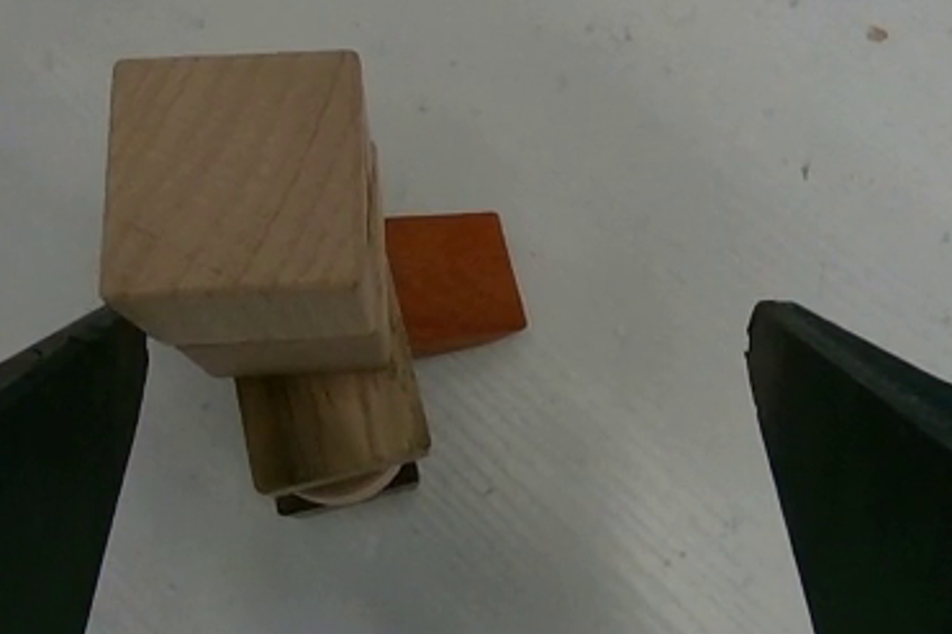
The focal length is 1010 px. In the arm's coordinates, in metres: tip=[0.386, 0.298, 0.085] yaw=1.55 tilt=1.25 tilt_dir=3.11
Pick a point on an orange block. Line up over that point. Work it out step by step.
Orange block: at (455, 283)
Spot straight below the gripper: (440, 404)
Offset right in the picture ≈ 0.002 m
Offset up in the picture ≈ 0.025 m
Picture right, in the arm's axes = (cos(yaw), sin(yaw)) = (cos(1.55), sin(1.55)) = (0.021, 1.000)
Picture up, in the arm's axes = (-sin(yaw), cos(yaw)) = (-1.000, 0.021)
Move = offset right × picture right + offset up × picture up = 0.002 × (0.021, 1.000) + 0.025 × (-1.000, 0.021) = (-0.025, 0.003) m
Target = tip + move = (0.386, 0.298) + (-0.025, 0.003) = (0.361, 0.301) m
Distance to move = √((-0.025)² + 0.003²) = 0.025 m
Lined up before moving (within 0.02 m)? 0.025 ≥ 0.02, so no
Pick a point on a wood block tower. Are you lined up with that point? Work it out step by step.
Wood block tower: at (250, 222)
Spot straight below the gripper: (440, 404)
Offset right in the picture ≈ -0.025 m
Offset up in the picture ≈ -0.001 m
Picture right, in the arm's axes = (cos(yaw), sin(yaw)) = (cos(1.55), sin(1.55)) = (0.021, 1.000)
Picture up, in the arm's axes = (-sin(yaw), cos(yaw)) = (-1.000, 0.021)
Move = offset right × picture right + offset up × picture up = -0.025 × (0.021, 1.000) + (-0.001) × (-1.000, 0.021) = (0.000, -0.025) m
Target = tip + move = (0.386, 0.298) + (0.000, -0.025) = (0.386, 0.273) m
Distance to move = √(0.000² + (-0.025)²) = 0.025 m
Lined up (within 0.02 m)? 0.025 ≥ 0.02, so no
